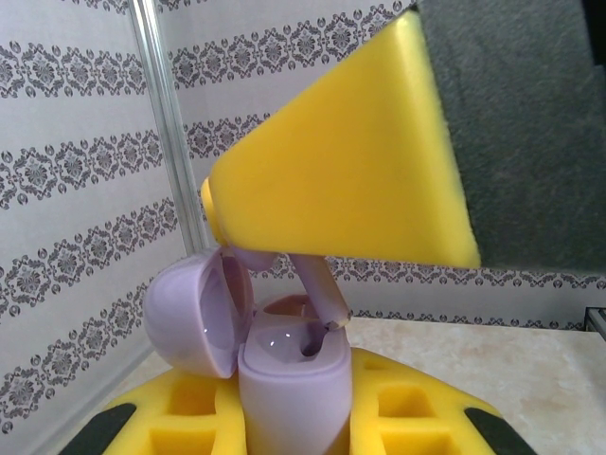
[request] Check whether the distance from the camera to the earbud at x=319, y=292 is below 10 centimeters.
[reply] Yes.
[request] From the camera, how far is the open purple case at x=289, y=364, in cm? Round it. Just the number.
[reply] 6
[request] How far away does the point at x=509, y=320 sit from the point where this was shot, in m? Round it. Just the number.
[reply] 0.66
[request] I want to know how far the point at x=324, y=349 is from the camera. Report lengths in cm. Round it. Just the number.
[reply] 7
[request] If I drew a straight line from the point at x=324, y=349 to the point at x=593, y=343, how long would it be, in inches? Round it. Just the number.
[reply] 25
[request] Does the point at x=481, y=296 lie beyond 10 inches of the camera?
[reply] Yes.
